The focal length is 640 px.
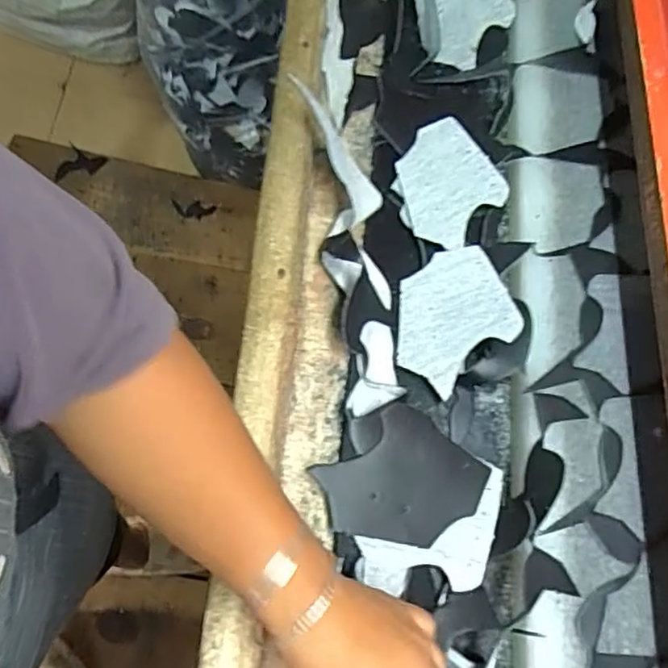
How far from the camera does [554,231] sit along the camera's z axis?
0.57 meters

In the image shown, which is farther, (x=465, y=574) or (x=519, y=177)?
(x=519, y=177)

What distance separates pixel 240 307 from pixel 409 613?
3.762ft

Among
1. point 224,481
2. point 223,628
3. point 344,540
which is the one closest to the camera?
point 224,481

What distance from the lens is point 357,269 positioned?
0.51 m

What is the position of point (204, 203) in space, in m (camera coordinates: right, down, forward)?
(-0.304, -0.306, 1.495)

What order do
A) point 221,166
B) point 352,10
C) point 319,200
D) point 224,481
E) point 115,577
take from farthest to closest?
point 221,166, point 115,577, point 352,10, point 319,200, point 224,481

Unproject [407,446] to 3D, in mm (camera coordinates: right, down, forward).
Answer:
(56, 87, 490)

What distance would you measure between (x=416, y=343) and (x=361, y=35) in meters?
0.32

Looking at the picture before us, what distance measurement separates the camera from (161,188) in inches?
58.29

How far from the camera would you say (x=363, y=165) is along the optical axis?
0.58 meters

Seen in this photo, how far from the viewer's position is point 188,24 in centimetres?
117.2

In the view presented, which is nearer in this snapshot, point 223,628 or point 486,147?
point 223,628

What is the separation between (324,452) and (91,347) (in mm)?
223

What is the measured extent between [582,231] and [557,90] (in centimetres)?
16.1

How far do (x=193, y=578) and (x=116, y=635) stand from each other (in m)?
0.17

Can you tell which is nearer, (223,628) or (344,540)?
(223,628)

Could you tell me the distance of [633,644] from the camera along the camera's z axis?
45.3 cm

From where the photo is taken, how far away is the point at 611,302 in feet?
1.81

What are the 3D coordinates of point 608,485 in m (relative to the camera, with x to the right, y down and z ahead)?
(0.212, 0.117, 0.491)

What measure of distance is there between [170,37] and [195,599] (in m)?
1.09

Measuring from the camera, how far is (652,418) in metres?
0.52

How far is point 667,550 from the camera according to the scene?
48.4cm
